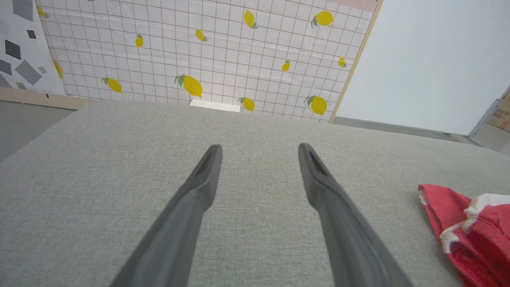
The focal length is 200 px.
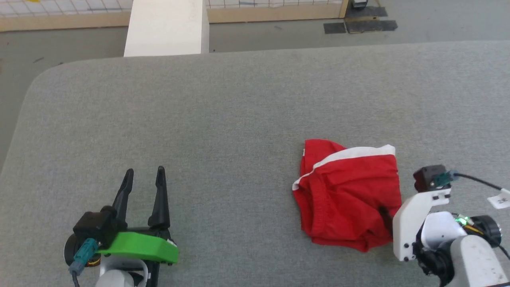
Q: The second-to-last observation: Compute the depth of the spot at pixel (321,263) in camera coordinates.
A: 17 centimetres
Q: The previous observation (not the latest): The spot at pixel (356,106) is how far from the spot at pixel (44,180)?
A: 117 centimetres
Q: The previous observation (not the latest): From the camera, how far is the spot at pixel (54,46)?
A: 69 centimetres
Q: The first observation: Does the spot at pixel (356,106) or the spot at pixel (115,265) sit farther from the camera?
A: the spot at pixel (356,106)
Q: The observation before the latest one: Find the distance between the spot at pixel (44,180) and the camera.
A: 19 centimetres
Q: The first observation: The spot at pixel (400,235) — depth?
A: 20 centimetres
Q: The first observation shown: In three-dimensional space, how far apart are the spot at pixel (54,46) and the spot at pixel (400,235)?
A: 110 centimetres
